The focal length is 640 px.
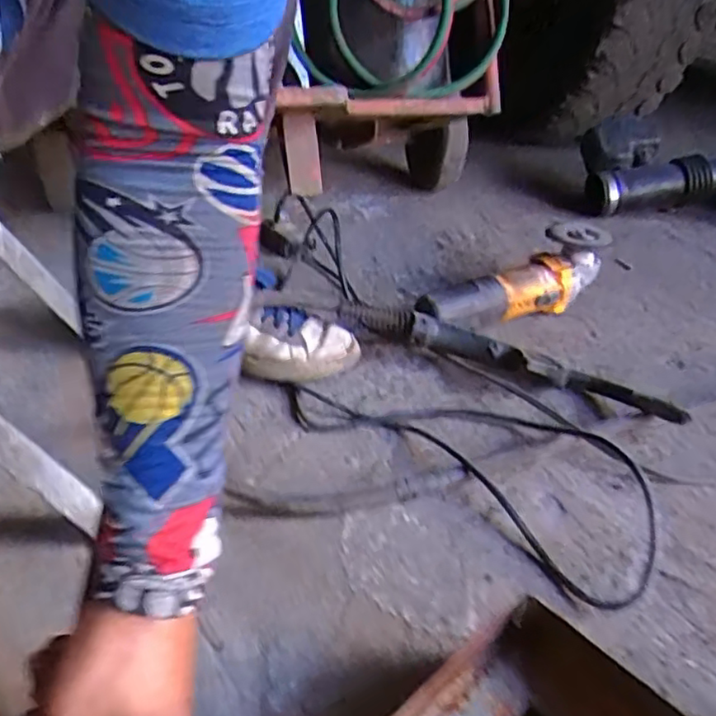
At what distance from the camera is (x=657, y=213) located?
122.7 centimetres

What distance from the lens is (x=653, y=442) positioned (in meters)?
0.65

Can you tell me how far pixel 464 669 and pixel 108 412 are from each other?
0.26 metres

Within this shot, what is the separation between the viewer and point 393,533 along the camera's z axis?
53.0 centimetres

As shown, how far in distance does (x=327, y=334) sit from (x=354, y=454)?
0.15 metres

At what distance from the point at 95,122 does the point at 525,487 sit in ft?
1.52

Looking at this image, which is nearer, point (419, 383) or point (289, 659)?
point (289, 659)

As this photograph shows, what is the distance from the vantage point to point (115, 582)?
0.987ft

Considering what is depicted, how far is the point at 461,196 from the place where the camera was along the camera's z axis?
4.132ft

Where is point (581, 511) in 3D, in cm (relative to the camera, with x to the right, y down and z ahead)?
(19.8, 13.6, 56.6)

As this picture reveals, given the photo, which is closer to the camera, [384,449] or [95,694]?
[95,694]

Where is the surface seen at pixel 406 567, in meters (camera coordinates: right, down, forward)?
(0.038, 0.165, 0.502)

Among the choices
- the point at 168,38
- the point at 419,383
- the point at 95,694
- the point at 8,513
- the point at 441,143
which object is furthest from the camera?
the point at 441,143

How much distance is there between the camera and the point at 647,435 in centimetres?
65.2

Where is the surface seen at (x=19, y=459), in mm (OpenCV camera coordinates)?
(-233, 70, 440)

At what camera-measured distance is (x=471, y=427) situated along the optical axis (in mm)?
652

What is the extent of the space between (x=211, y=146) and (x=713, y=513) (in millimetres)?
528

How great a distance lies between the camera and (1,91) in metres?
0.45

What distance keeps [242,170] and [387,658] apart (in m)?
0.34

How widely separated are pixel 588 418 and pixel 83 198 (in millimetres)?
553

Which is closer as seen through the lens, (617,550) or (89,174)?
(89,174)

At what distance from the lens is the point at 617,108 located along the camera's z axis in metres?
1.32

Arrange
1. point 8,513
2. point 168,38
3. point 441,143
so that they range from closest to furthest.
point 168,38, point 8,513, point 441,143
